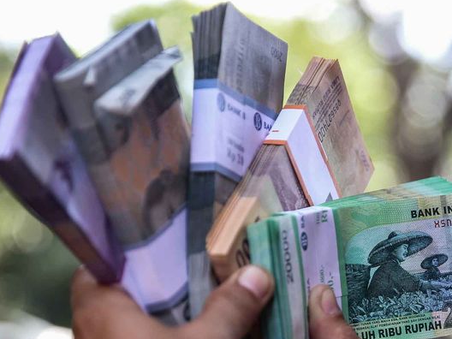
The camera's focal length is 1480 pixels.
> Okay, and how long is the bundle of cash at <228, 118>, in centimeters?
Probably 14.0 centimetres.
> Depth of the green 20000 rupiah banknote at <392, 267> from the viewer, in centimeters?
The depth is 73.0 centimetres.
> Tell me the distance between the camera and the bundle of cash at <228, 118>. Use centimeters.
About 68.4 centimetres from the camera.
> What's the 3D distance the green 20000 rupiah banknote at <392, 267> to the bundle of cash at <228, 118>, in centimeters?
I'd say 11.3 centimetres.
